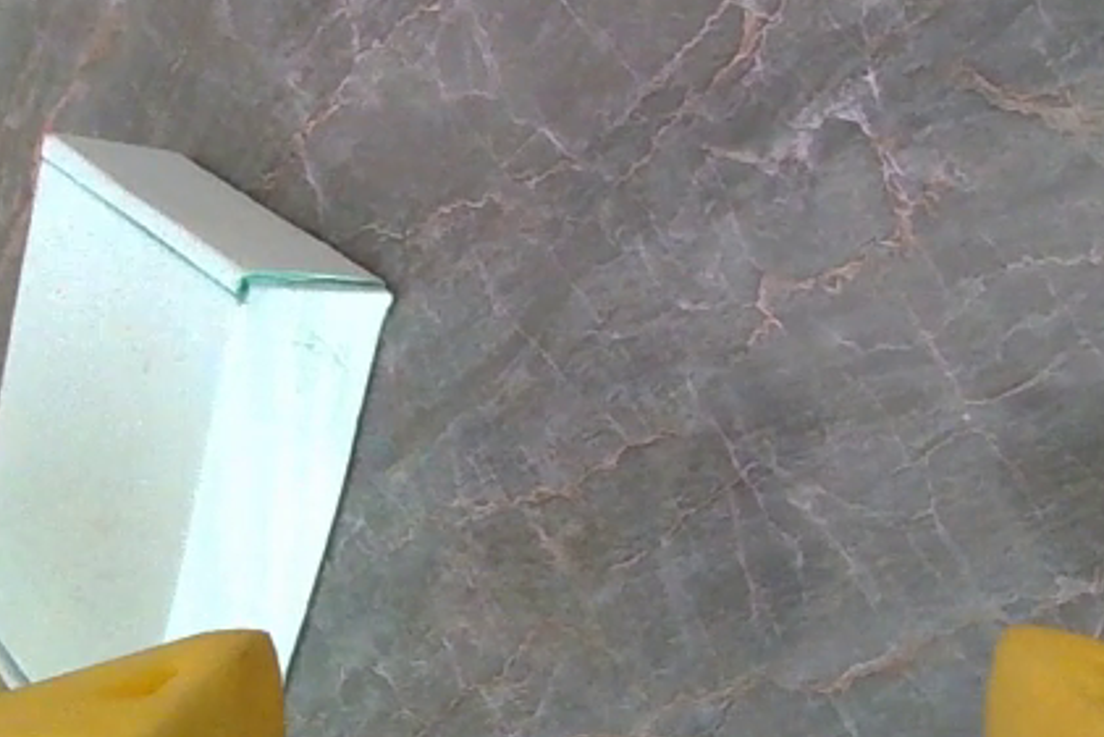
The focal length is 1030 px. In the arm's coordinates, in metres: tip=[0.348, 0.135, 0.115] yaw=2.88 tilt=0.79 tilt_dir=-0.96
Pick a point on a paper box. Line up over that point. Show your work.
Paper box: at (190, 352)
Going straight down, the gripper lands at: (994, 511)
Error right in the image: about -0.168 m
Error up in the image: about 0.023 m
Image right, in the arm's axes = (cos(yaw), sin(yaw)) = (cos(2.88), sin(2.88)) = (-0.966, 0.259)
Image up, in the arm's axes = (-sin(yaw), cos(yaw)) = (-0.259, -0.966)
Move = error right * image right + error up * image up = -0.168 * (-0.966, 0.259) + 0.023 * (-0.259, -0.966) = (0.156, -0.066) m
Target = tip + move = (0.348, 0.135) + (0.156, -0.066) = (0.504, 0.069) m
Distance to move = sqrt(0.156^2 + (-0.066)^2) = 0.169 m
Lined up before the move (within 0.02 m)? 0.169 >= 0.02, so no
